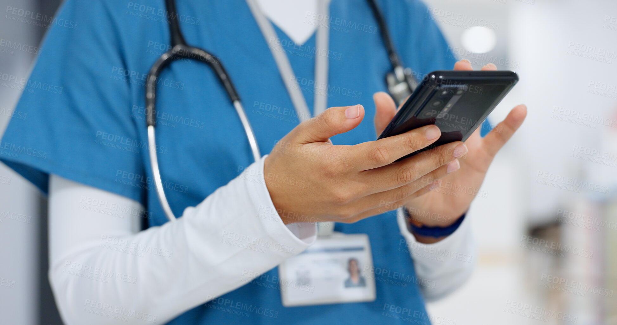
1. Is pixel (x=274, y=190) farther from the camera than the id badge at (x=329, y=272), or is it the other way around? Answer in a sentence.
Ranking pixel (x=274, y=190) and the id badge at (x=329, y=272) by depth, the farther comes out as the id badge at (x=329, y=272).
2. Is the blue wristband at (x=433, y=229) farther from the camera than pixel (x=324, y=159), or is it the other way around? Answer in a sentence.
Ranking the blue wristband at (x=433, y=229) and pixel (x=324, y=159) by depth, the farther comes out as the blue wristband at (x=433, y=229).
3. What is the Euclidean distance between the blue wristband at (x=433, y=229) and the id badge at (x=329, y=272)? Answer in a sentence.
The id badge at (x=329, y=272) lies at a distance from the blue wristband at (x=433, y=229) of about 12.2 cm.
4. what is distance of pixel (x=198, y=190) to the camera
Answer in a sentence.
Pixel (x=198, y=190) is at a depth of 45.5 cm.
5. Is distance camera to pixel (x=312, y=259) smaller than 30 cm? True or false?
false
